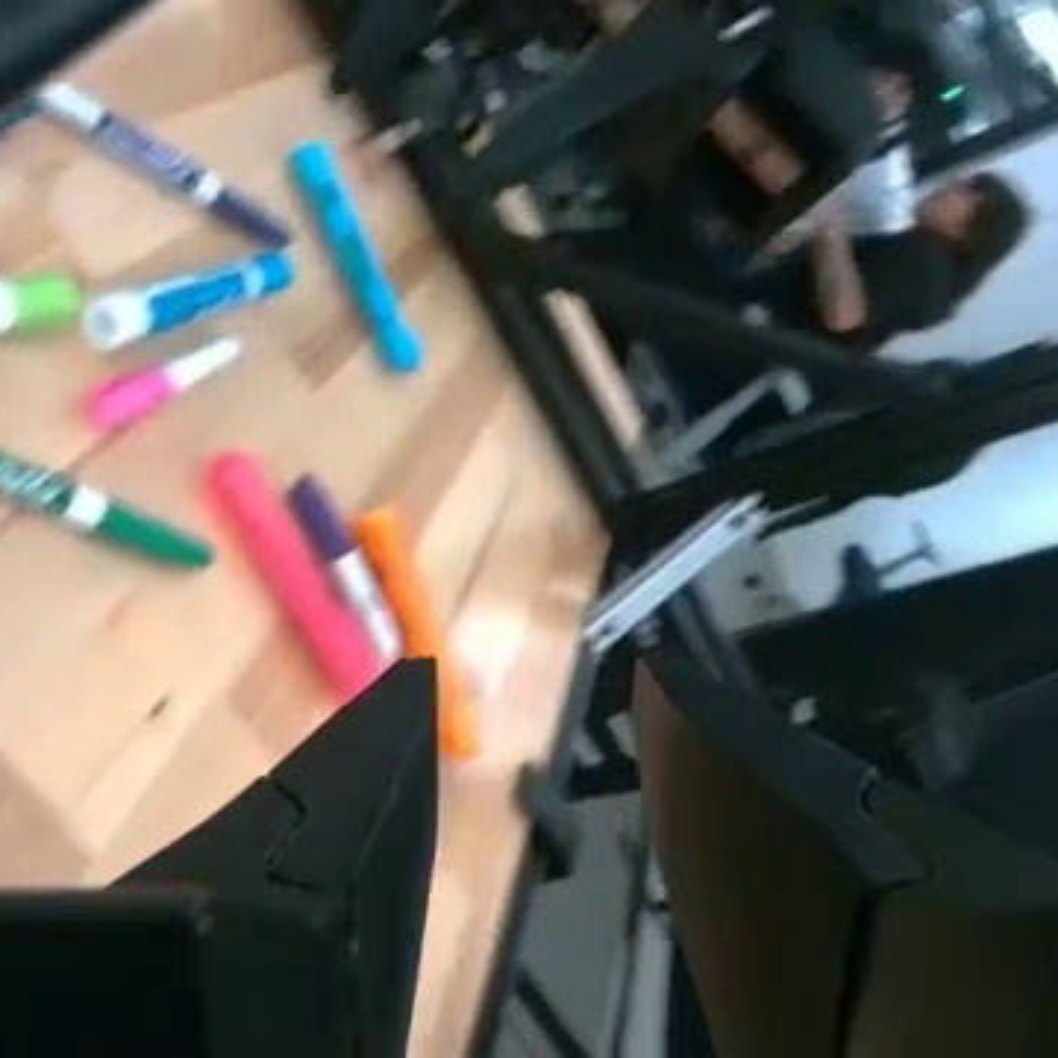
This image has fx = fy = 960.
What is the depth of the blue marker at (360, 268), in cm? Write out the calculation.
Physical size: about 12.0 cm
Edges: (303, 149), (409, 368)
Size in pixels = sqrt((409 - 303)^2 + (368 - 149)^2) = 243 px
Depth = focal length * physical size / size in pixels = 960 * 12.0 / 243 = 47.4 cm
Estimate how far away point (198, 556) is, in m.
0.335
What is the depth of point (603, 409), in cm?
70.7
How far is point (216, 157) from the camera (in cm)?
42.8
